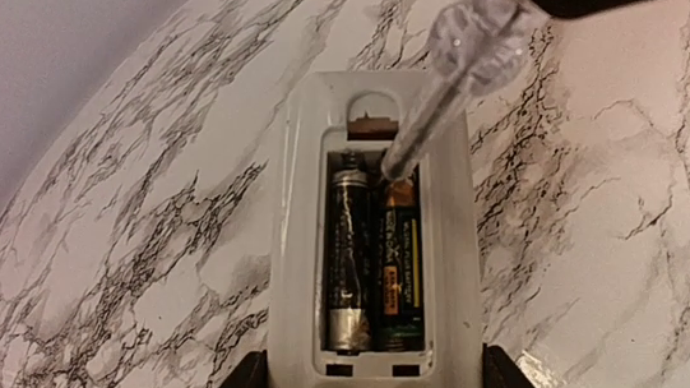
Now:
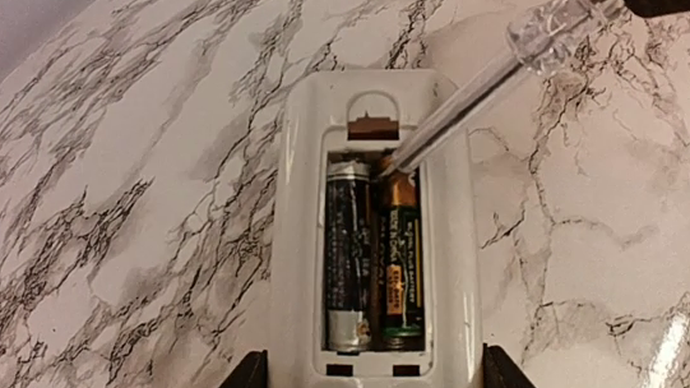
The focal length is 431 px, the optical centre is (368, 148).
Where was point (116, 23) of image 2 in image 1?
[225, 6]
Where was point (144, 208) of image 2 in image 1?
[257, 193]
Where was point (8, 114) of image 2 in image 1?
[119, 102]
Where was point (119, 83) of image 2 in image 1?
[230, 65]
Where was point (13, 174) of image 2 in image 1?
[124, 161]
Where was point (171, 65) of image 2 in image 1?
[284, 44]
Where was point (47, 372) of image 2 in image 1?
[151, 359]
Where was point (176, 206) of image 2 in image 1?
hidden
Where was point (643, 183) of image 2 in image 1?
out of view
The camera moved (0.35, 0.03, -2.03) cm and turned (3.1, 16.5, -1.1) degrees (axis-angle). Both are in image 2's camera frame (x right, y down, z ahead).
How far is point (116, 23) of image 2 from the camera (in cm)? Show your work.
Same point in image 1: (225, 6)
Lens distortion: too large to triangulate
Depth by eye ≈ 37.4 cm
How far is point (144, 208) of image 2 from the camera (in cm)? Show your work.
Same point in image 1: (257, 193)
Lens distortion: too large to triangulate
Depth by eye ≈ 22.9 cm
